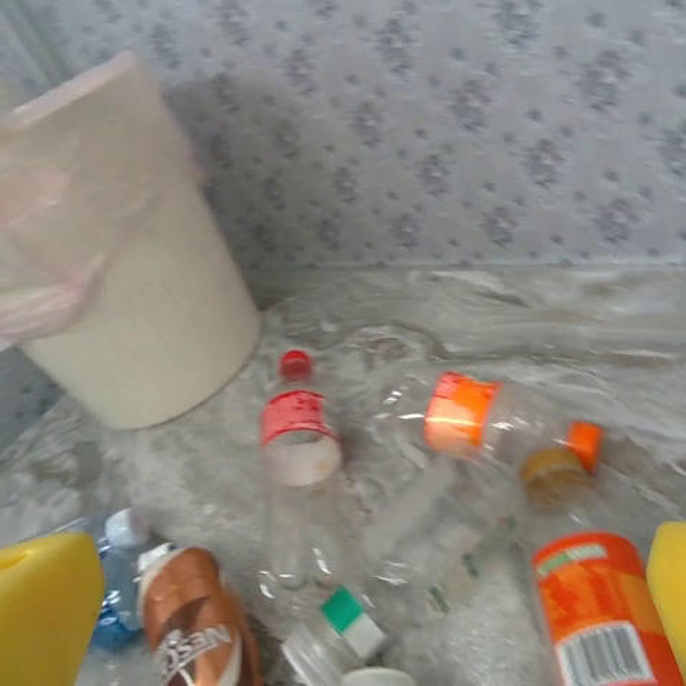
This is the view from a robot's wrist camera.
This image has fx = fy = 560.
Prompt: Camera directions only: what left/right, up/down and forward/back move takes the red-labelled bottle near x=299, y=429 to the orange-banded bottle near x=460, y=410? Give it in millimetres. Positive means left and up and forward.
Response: (-115, +18, -32)

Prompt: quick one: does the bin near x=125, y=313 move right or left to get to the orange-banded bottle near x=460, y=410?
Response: right

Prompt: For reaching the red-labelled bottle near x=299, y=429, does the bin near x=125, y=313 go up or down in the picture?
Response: down

